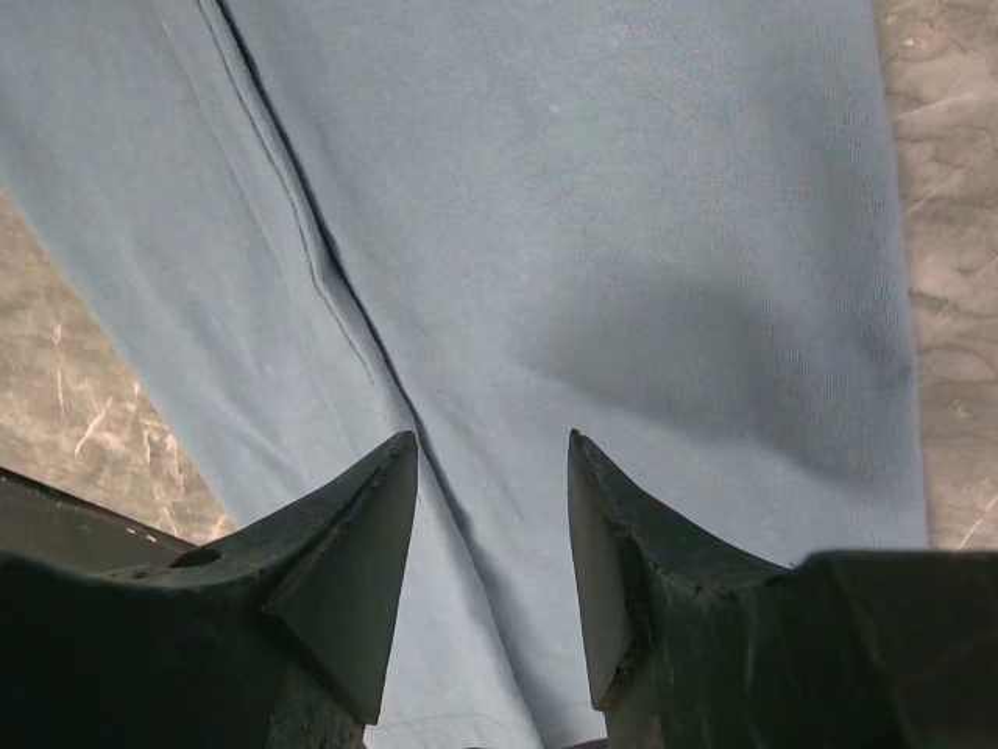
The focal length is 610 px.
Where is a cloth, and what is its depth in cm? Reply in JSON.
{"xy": [487, 227], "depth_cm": 16.6}
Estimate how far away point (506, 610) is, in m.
0.245
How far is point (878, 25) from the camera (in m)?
0.121
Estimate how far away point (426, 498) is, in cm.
22.3
